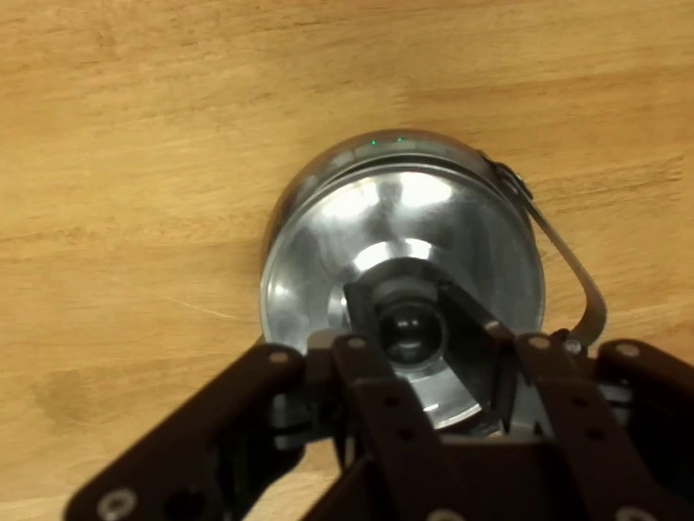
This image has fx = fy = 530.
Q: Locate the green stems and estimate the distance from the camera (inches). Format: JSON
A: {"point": null, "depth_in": null}
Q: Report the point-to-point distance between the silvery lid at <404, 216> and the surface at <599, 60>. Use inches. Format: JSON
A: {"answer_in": 6.0}
